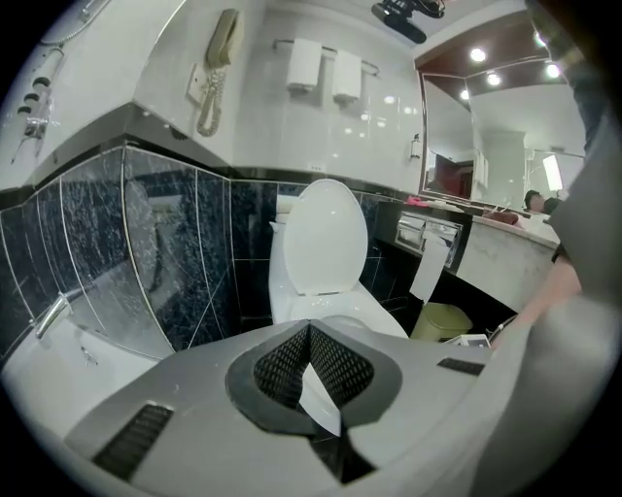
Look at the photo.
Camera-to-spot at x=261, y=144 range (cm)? 58.1 centimeters or so.
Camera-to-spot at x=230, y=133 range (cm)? 48.9 centimeters or so.
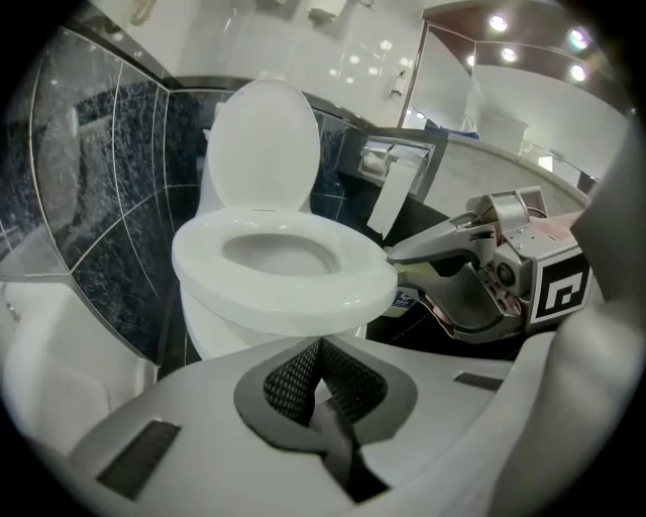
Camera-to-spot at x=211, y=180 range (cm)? 35.6 centimeters or so.
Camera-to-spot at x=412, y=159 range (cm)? 39.9 centimeters or so.
